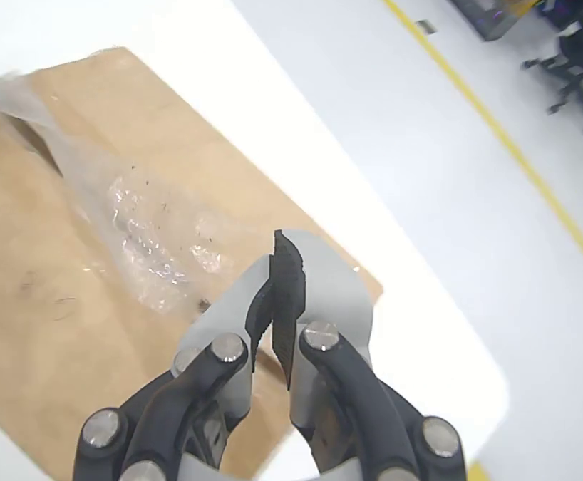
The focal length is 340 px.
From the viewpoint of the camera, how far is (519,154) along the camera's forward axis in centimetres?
199.4

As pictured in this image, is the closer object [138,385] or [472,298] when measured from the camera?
[138,385]

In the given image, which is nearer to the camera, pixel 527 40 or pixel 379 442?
pixel 379 442

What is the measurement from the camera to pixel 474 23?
240.8 centimetres

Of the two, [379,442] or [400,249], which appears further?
[400,249]

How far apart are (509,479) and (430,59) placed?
2100 mm

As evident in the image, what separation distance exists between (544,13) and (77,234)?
171.30 inches

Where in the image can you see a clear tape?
[135,215]

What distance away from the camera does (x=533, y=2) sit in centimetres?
223.7

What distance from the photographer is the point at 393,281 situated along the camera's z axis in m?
0.50

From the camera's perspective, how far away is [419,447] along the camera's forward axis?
0.07m

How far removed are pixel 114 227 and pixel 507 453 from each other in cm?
156.0

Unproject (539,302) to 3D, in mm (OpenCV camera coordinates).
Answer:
(1145, 293, 1572)

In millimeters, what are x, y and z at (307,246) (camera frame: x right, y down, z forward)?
(4, 3, 108)

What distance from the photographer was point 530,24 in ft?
9.59

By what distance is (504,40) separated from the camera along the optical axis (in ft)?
8.39

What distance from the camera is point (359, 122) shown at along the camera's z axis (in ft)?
5.16

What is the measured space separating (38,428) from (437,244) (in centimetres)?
149.4
